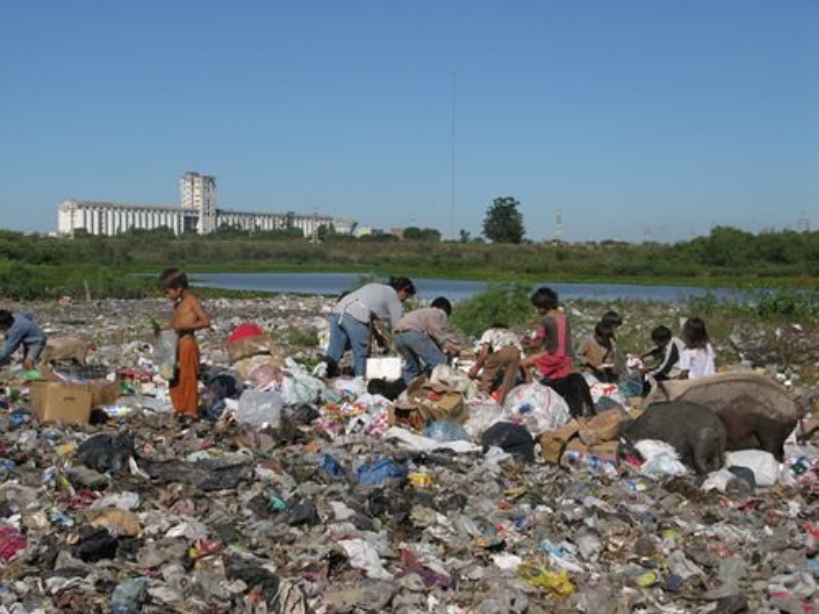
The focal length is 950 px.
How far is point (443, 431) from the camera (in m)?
7.87
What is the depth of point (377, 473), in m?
6.59
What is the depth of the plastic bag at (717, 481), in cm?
686.9
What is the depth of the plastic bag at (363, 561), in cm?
510.5
